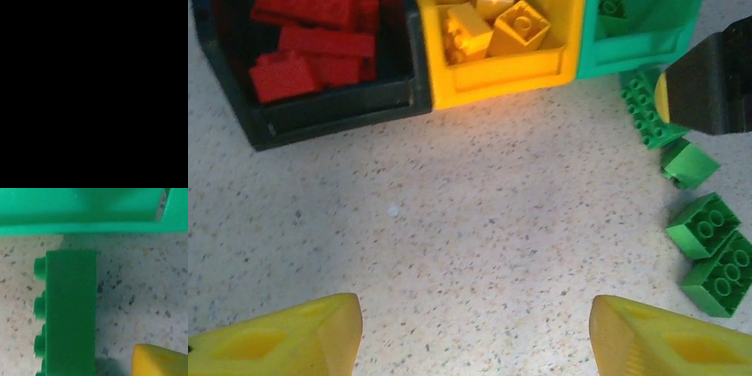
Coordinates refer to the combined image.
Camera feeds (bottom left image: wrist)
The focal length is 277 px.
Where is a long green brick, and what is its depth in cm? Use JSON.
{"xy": [72, 331], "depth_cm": 10.5}
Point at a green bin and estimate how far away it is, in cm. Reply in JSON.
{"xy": [45, 200], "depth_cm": 9.5}
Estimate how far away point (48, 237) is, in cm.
13.6
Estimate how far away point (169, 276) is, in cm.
13.0
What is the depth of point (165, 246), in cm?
13.0
